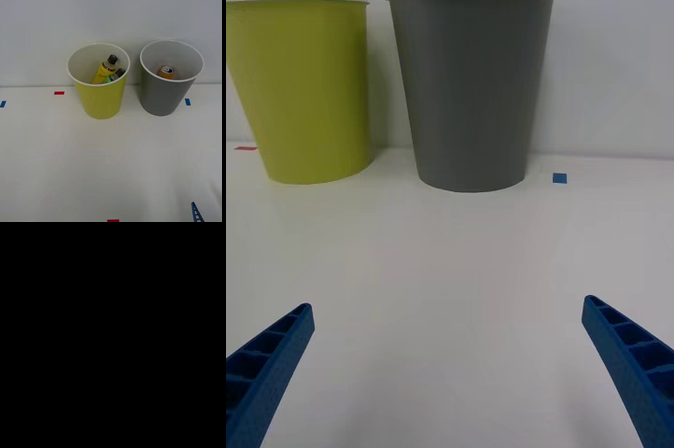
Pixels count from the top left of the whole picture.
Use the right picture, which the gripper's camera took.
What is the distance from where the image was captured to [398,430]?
199 mm

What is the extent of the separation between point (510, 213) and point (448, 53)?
0.18m

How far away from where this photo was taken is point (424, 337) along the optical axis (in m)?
0.26

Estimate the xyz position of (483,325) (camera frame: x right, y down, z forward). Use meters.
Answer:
(0.024, 0.072, 0.263)

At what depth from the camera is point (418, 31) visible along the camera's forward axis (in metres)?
0.38

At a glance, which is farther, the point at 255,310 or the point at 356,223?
the point at 356,223

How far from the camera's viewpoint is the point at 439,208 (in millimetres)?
429

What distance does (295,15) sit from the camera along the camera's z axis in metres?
0.40

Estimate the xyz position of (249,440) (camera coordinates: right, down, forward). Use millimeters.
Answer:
(-51, 55, 95)

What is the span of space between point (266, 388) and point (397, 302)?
18.4cm

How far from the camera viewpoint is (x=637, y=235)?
0.36 meters

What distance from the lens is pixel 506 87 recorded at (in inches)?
15.74

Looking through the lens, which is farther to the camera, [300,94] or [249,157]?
[249,157]

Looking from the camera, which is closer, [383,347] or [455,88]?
[383,347]

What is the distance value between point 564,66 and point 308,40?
13.88 inches

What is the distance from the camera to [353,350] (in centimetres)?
24.7

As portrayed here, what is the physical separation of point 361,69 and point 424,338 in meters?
0.38

